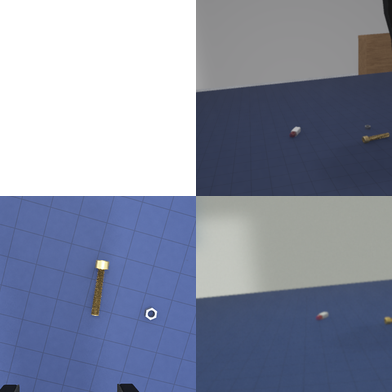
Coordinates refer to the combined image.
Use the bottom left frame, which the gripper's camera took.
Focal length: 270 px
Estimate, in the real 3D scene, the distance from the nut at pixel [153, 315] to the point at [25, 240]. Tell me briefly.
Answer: Estimated: 17.4 cm.
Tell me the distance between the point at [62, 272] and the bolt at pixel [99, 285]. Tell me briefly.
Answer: About 4.6 cm apart.
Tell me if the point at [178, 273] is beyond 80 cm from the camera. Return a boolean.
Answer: False
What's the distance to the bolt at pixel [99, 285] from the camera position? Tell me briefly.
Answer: The bolt at pixel [99, 285] sits about 30.7 cm away.
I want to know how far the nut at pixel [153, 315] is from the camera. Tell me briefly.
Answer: About 32.7 cm.
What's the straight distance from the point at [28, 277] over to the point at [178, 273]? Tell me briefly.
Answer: approx 17.9 cm
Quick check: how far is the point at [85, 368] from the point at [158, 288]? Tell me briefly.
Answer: 13.1 cm
